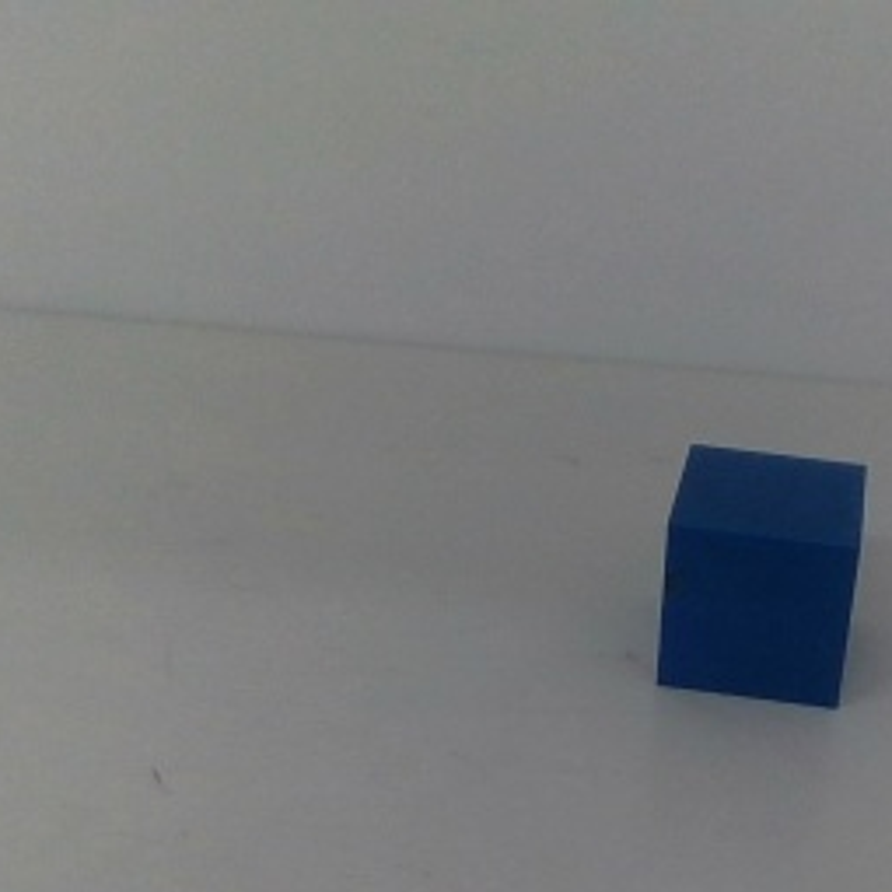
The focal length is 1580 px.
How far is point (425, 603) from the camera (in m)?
0.472
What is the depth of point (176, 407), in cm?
57.9
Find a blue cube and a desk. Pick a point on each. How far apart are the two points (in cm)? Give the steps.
Blue cube: pixel (764, 575), depth: about 42.1 cm
Desk: pixel (61, 631), depth: about 44.3 cm
Difference across the image: about 19.5 cm
Depth difference = 44.3 - 42.1 = 2.2 cm
Total distance = sqrt(difference across the image^2 + depth difference^2) = sqrt(19.5^2 + 2.2^2) = 19.6 cm
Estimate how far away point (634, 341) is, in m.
0.648
